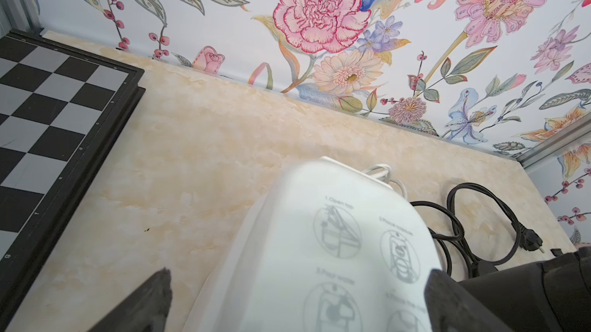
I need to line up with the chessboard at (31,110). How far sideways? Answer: Left: 294 mm.
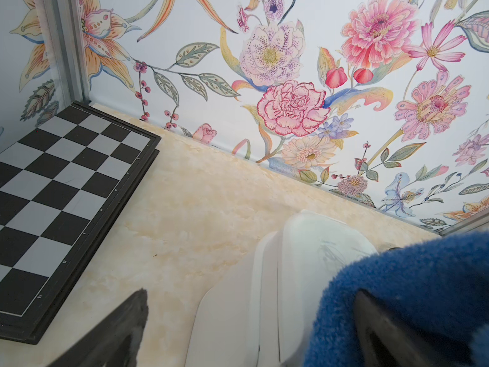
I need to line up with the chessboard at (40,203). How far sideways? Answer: Left: 267 mm.
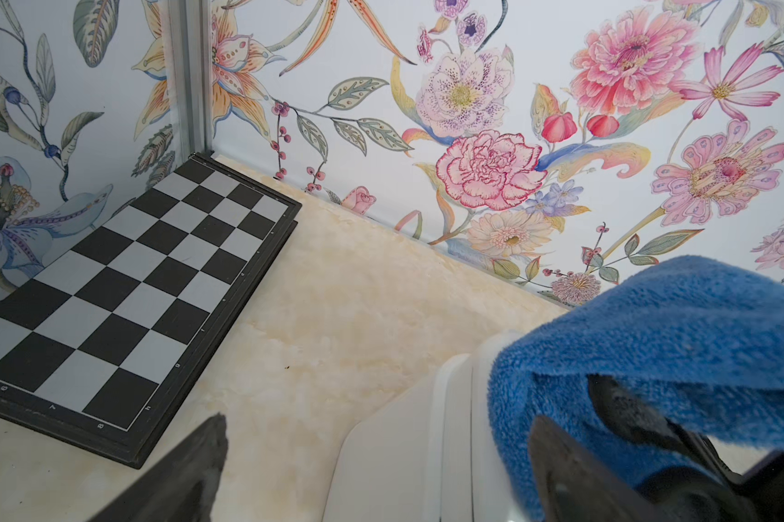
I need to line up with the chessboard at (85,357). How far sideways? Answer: Left: 240 mm.
